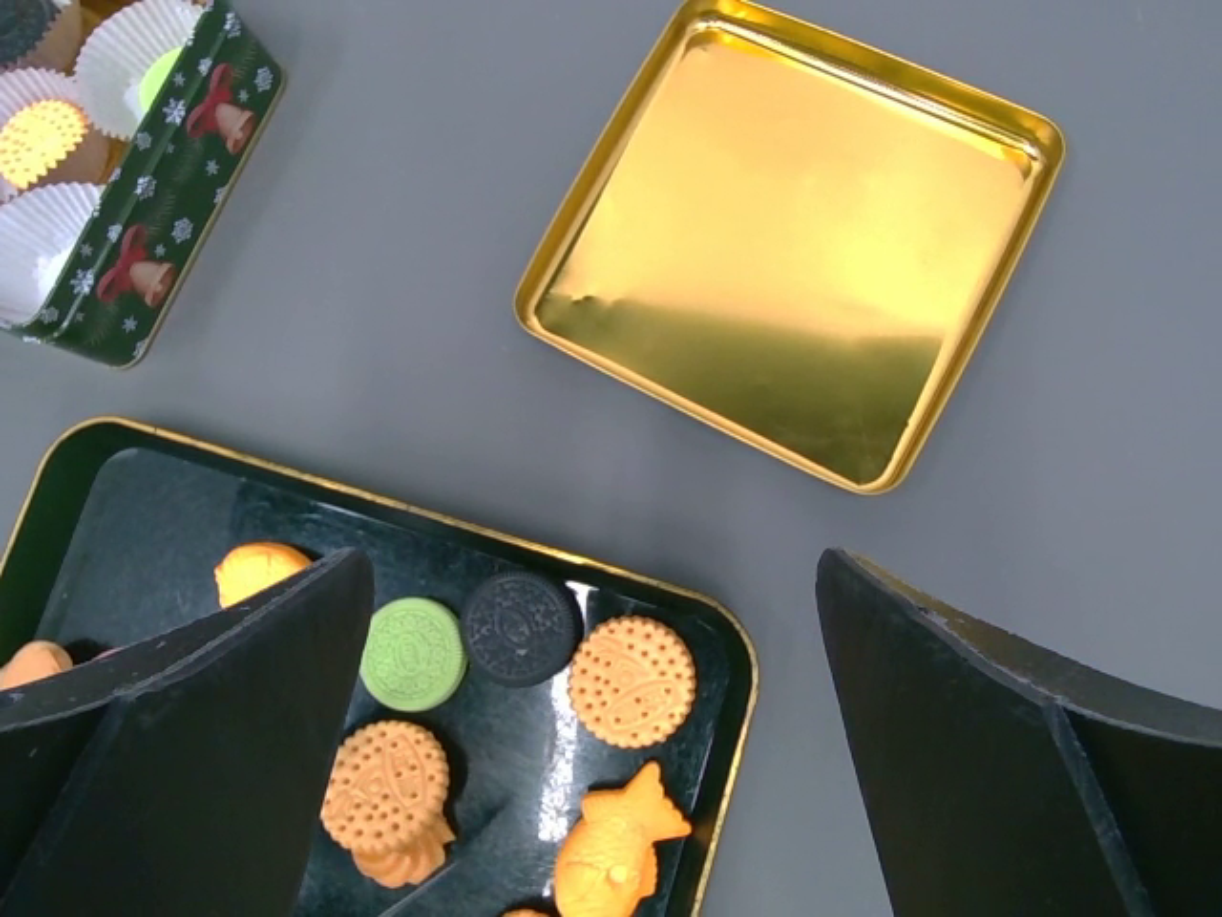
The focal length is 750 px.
Please tell me the depth of the green disc at pixel (413, 650) as seen from the camera. Round it. Tell me briefly.
29 cm or so.
Kindly provide the distance between the black disc at pixel (520, 621) and the orange round at pixel (632, 679). Round it. Tell me briefly.
Just about 5 cm.
Which is farther from the spot the photo was taken from, the orange round or the square green tin? Answer in a sentence.
The farther one is the square green tin.
Planning a pinch grasp: is the black disc at pixel (520, 621) narrower than the 6 cm finger gap? Answer yes or no.
yes
Please work out how wide the orange round is. Round it. Tell me briefly.
Something like 5 cm.
